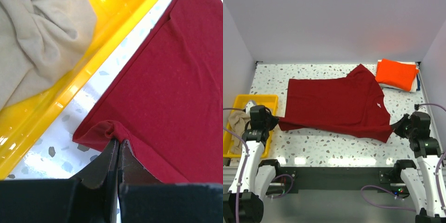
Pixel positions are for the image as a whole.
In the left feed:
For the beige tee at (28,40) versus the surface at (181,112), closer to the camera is the beige tee at (28,40).
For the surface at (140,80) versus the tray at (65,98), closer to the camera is the tray at (65,98).
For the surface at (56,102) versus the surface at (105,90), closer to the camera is the surface at (56,102).
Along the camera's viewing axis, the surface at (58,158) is 25 centimetres out.
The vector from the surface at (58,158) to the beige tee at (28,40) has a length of 15 centimetres.
